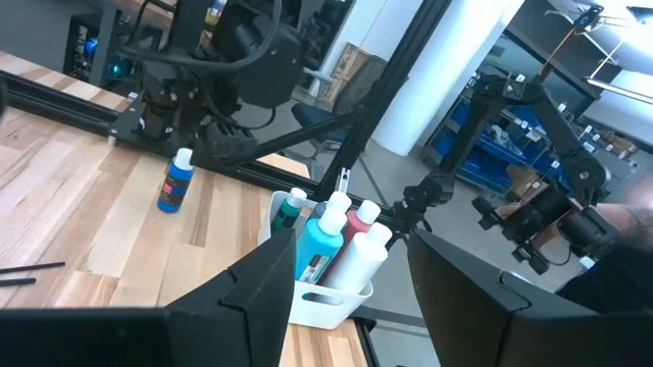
Question: From the gripper's fingertips, what is the position of the bottle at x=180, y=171, in cm? Axes: x forward, y right, z up.
Answer: 35.7, -22.0, 4.0

